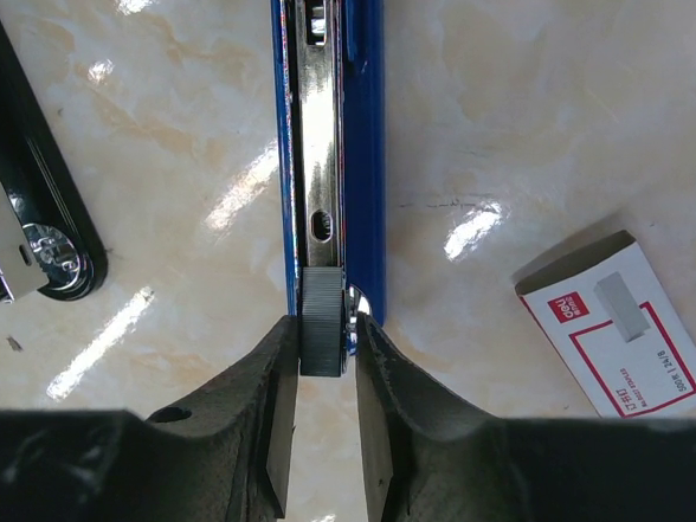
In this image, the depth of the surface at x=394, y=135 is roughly 6 inches.
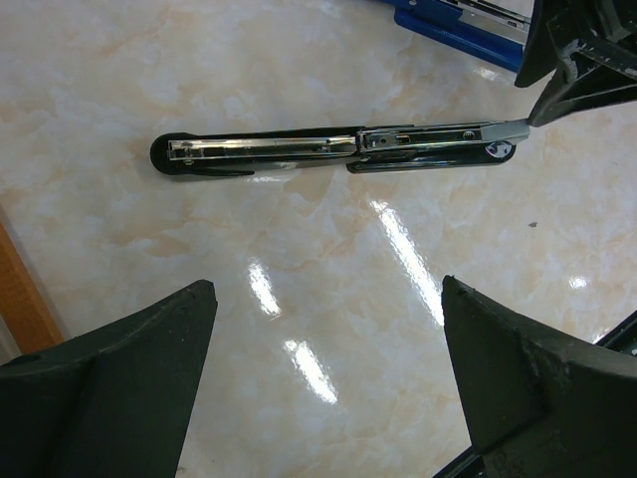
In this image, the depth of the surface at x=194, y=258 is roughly 11 inches.
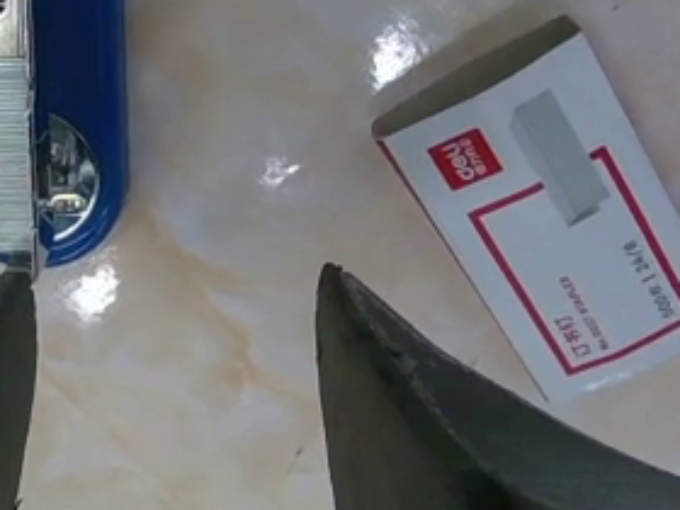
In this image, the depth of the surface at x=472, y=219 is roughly 7 inches.
